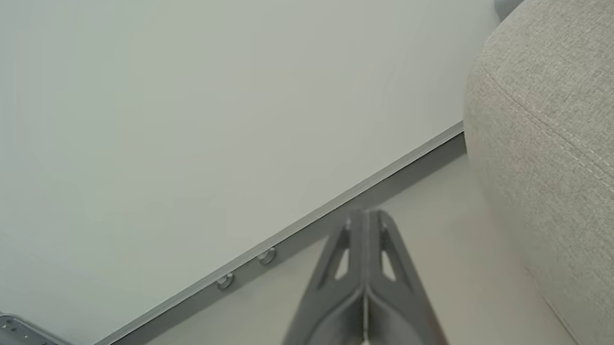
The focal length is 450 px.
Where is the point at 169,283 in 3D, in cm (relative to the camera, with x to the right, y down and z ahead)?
(-24.0, 19.6, 80.9)

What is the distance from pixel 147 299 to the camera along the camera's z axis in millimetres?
825

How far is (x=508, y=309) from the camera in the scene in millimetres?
524

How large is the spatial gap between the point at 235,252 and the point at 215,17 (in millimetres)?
395

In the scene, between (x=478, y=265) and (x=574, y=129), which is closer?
(x=574, y=129)

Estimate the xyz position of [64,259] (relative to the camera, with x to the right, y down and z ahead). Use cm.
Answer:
(-39.0, 14.1, 75.2)

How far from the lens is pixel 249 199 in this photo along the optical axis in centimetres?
73.1

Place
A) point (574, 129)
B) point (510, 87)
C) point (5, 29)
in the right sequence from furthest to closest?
point (5, 29), point (510, 87), point (574, 129)

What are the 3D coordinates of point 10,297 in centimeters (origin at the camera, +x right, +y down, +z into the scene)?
(-49.6, 21.1, 78.2)

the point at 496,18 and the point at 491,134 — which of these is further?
the point at 496,18

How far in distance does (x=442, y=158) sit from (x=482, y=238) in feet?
0.639

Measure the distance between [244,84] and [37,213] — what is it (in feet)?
1.219

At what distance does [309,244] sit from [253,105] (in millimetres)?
305

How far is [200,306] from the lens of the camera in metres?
0.898

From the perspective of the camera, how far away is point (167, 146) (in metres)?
0.663

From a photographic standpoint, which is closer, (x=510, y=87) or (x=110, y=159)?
(x=510, y=87)

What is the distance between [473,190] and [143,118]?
1.630ft

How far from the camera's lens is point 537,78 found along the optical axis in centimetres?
28.4

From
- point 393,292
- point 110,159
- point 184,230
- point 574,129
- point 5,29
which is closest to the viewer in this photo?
point 393,292

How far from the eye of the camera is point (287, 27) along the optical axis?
59.1 cm

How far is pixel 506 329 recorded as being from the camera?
1.670 ft

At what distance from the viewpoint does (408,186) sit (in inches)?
30.78

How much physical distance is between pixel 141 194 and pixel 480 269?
50.7 cm
